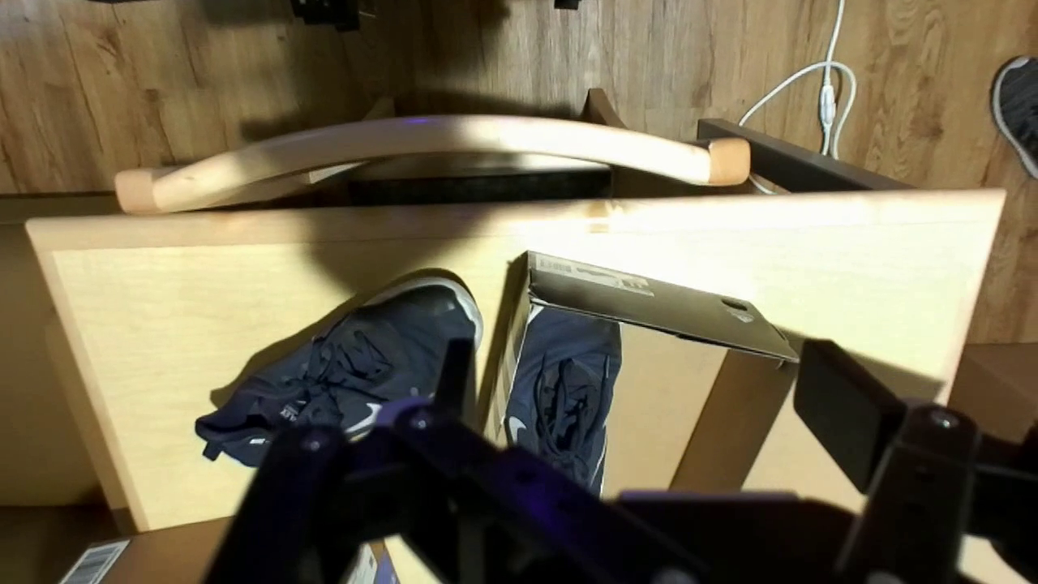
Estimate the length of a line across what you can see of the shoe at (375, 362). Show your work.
Physical size ≈ 28.1 cm
Edge pixels: (230, 455), (473, 301)
Size in pixels = √((473 - 230)² + (455 - 301)²) = 288 px
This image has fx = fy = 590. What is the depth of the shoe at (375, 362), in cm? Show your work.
Distance from the camera = focal length × physical size / size in pixels = 590 × 28.1 / 288 = 57.6 cm
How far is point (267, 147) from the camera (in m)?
0.418
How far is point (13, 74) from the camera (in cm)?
119.6
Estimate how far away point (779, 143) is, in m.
0.887
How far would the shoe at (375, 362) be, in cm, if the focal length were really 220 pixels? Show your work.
Distance from the camera = focal length × physical size / size in pixels = 220 × 28.1 / 288 = 21.5 cm
